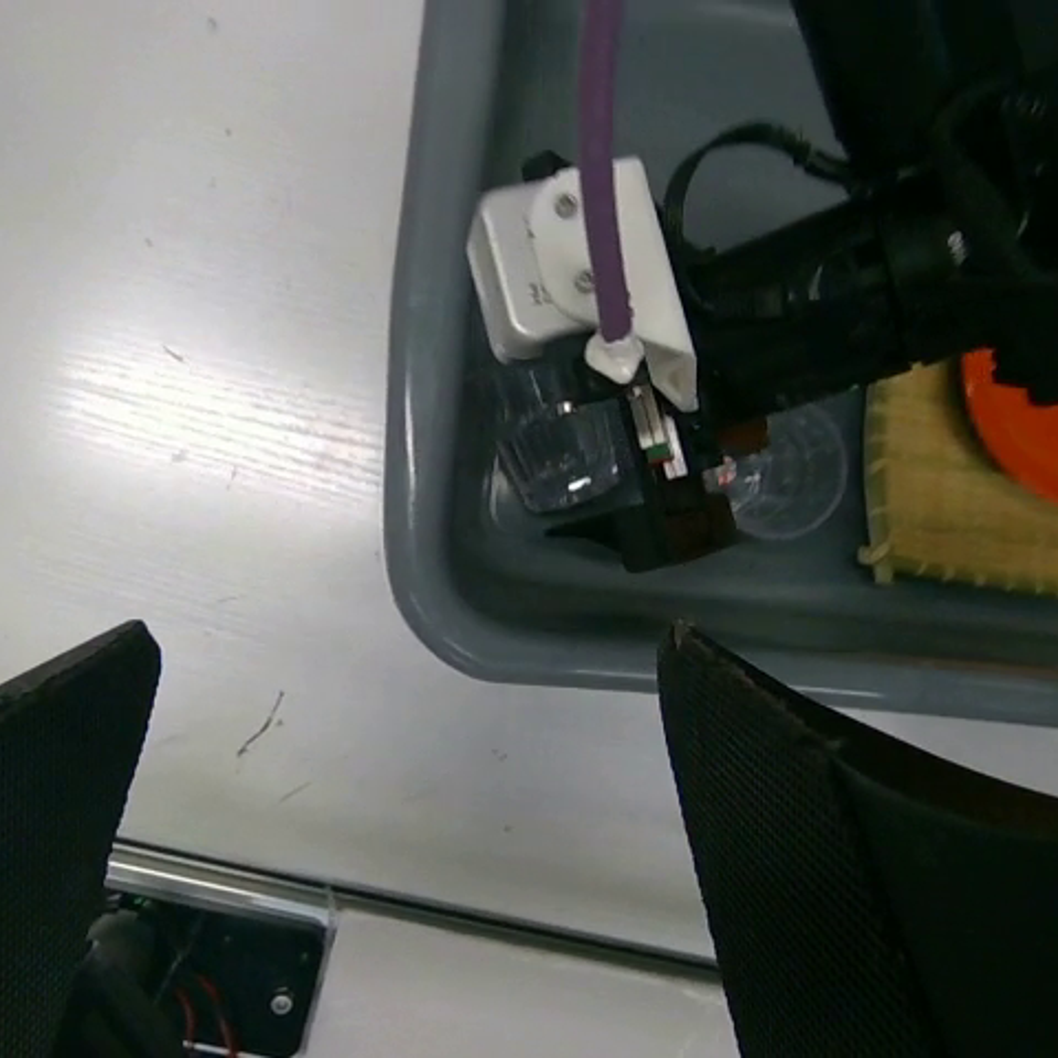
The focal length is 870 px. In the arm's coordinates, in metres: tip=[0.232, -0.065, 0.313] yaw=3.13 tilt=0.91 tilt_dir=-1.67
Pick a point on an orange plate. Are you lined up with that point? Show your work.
Orange plate: at (1045, 450)
Spot straight below the gripper: (365, 580)
Offset right in the image ≈ 0.343 m
Offset up in the image ≈ 0.068 m
Image right, in the arm's axes = (cos(yaw), sin(yaw)) = (cos(3.13), sin(3.13)) = (-1.000, 0.012)
Image up, in the arm's axes = (-sin(yaw), cos(yaw)) = (-0.012, -1.000)
Move = offset right · image right + offset up · image up = 0.343 · (-1.000, 0.012) + 0.068 · (-0.012, -1.000) = (-0.344, -0.064) m
Target = tip + move = (0.232, -0.065) + (-0.344, -0.064) = (-0.112, -0.129) m
Distance to move = √((-0.344)² + (-0.064)²) = 0.350 m
Lined up (within 0.02 m)? 0.350 ≥ 0.02, so no
